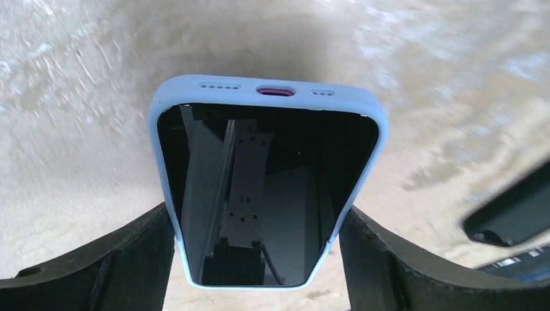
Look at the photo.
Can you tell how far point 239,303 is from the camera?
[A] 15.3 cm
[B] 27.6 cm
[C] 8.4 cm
B
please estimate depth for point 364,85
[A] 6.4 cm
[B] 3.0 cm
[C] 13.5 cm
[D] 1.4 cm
C
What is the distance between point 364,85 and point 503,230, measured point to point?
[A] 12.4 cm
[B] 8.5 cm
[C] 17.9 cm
C
